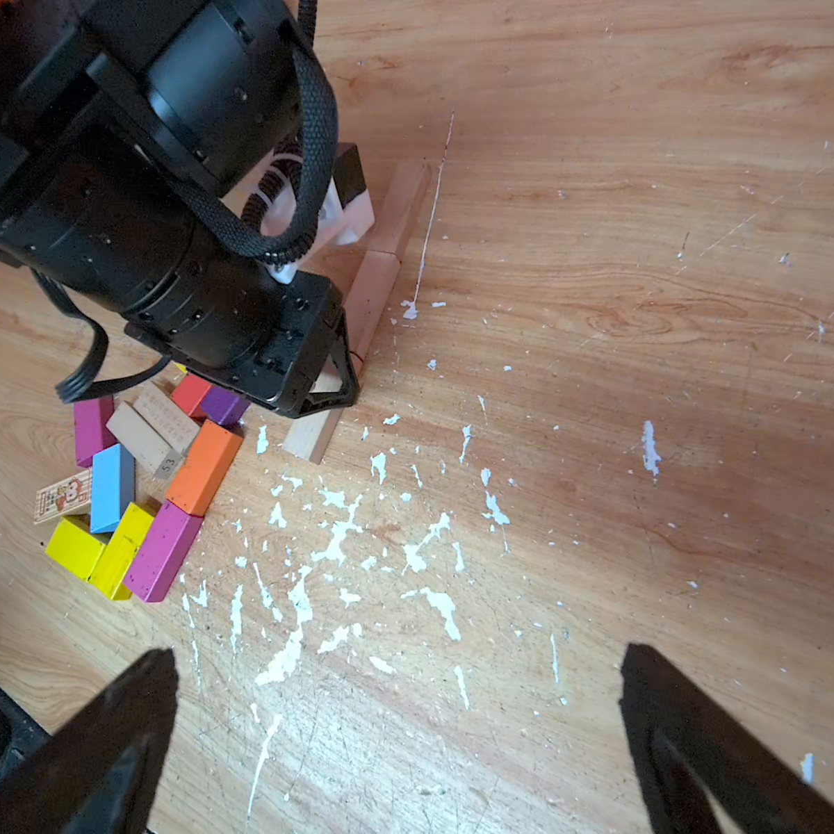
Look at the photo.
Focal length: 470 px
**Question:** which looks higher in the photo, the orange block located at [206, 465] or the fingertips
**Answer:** The orange block located at [206, 465].

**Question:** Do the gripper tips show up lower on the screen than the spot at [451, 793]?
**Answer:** No.

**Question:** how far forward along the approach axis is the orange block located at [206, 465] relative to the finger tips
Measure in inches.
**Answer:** Approximately 8.7 in.

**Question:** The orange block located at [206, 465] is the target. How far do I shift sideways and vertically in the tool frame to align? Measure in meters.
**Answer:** Left by 0.143 m, down by 0.099 m.

